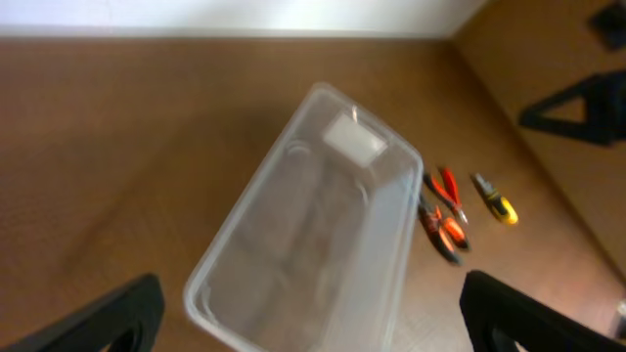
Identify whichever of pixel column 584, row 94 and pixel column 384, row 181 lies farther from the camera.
pixel column 384, row 181
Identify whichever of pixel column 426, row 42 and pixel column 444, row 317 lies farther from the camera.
pixel column 426, row 42
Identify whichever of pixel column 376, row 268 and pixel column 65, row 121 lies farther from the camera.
pixel column 376, row 268
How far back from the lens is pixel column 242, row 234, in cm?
38.3 cm
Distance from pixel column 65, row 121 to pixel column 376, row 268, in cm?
41.7 cm
